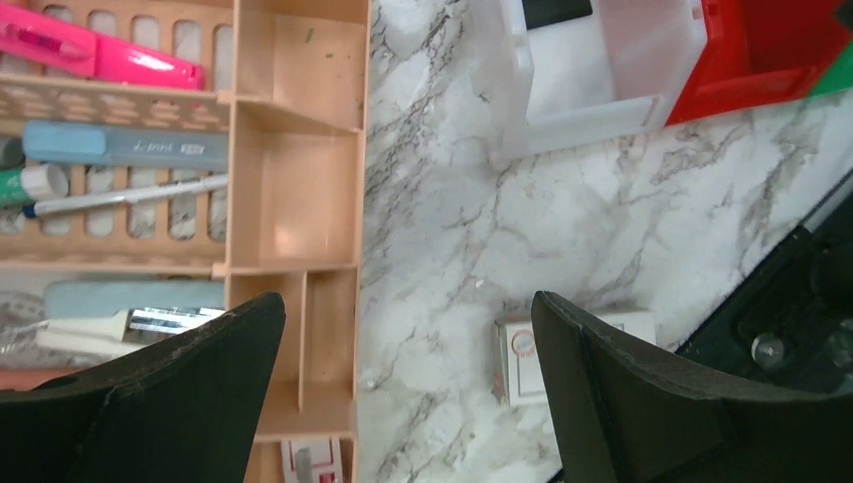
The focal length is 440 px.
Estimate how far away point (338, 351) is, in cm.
29.7
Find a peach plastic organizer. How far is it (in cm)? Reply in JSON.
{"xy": [289, 113], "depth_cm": 22.1}
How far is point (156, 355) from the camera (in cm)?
8.9
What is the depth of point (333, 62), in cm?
28.9
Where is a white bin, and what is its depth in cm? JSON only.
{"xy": [614, 57], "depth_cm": 32.0}
